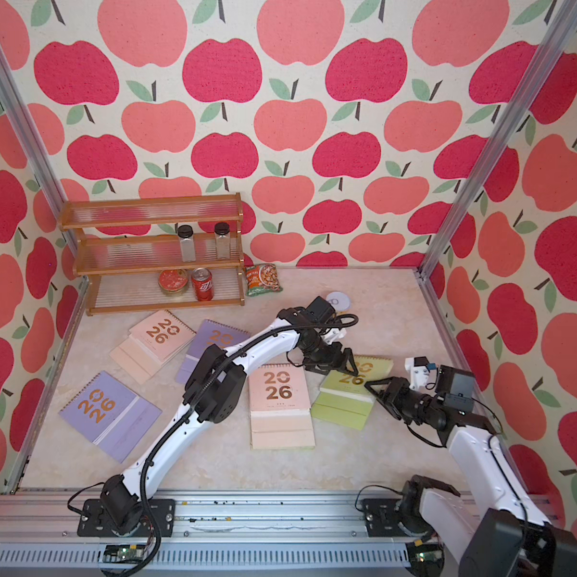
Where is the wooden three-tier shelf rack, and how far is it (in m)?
(145, 254), 1.184 m
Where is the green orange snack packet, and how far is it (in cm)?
(261, 278), 116.8 cm
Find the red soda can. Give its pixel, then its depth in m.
(203, 281), 1.048 m
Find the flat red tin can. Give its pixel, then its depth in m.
(171, 282), 1.130 m
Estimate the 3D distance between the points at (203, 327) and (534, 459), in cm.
87.2
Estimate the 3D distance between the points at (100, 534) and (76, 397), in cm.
33.1
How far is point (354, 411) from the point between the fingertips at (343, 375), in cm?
11.7
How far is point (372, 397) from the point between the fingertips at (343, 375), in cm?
12.7
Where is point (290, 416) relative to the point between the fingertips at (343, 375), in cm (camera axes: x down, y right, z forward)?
9.1, -14.6, -5.2
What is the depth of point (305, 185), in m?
1.035
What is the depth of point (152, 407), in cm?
91.1
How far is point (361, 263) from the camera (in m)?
1.246
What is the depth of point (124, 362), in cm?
99.6
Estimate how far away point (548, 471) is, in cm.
77.4
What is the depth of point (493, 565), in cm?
40.6
